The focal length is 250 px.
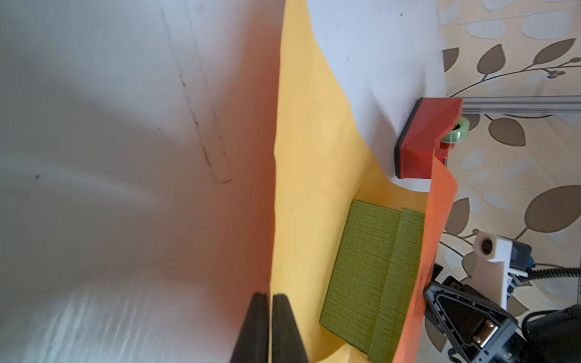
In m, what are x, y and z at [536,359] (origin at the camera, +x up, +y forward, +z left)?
(-0.202, 0.340, -0.298)

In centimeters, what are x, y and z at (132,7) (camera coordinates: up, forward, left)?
(5.8, 8.1, 5.6)

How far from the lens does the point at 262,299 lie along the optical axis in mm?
89

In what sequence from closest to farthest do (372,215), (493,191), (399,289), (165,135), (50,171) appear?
1. (50,171)
2. (165,135)
3. (399,289)
4. (372,215)
5. (493,191)

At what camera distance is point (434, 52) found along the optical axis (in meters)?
0.534

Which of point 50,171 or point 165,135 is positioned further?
point 165,135

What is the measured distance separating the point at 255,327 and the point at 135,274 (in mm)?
60

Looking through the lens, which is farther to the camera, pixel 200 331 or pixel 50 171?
pixel 200 331

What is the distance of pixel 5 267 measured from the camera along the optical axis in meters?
0.069

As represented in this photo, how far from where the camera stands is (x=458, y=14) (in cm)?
54.5

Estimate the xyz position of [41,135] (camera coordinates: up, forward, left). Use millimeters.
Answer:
(13, 69, 75)

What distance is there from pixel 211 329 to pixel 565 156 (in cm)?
95.4

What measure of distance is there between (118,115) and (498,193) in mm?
932

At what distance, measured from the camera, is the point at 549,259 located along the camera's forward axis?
0.674m

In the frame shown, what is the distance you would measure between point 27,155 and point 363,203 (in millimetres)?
264

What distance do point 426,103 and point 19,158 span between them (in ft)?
1.684

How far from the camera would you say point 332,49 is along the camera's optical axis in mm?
193

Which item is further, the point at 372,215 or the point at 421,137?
the point at 421,137

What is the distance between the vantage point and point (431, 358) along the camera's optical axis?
29.25 inches

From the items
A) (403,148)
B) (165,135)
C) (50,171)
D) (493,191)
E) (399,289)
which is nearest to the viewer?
(50,171)

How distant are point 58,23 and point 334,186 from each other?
21.2cm

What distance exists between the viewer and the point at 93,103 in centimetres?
7.7

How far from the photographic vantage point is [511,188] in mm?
743
